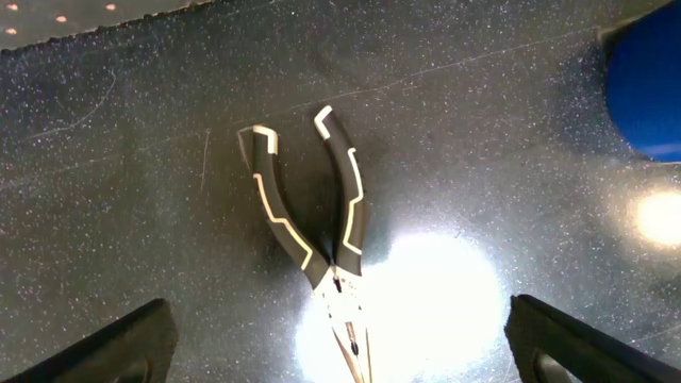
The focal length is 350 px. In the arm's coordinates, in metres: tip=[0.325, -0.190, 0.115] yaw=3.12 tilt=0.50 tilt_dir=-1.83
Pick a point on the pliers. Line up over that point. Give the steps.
Pliers: pixel (350, 226)
Going straight down, the gripper lands at: (323, 262)
Gap right in the image ≈ 0.015 m
Gap up in the image ≈ 0.019 m
Image right, in the arm's axes = (cos(yaw), sin(yaw)) = (cos(3.12), sin(3.12)) = (-1.000, 0.022)
Image up, in the arm's axes = (-sin(yaw), cos(yaw)) = (-0.022, -1.000)
Move = gap right × image right + gap up × image up = 0.015 × (-1.000, 0.022) + 0.019 × (-0.022, -1.000) = (-0.015, -0.019) m
New position = tip + move = (0.325, -0.190) + (-0.015, -0.019) = (0.310, -0.209) m
Length of the move = √((-0.015)² + (-0.019)²) = 0.024 m
Lined up before moving (within 0.02 m)? 0.024 ≥ 0.02, so no
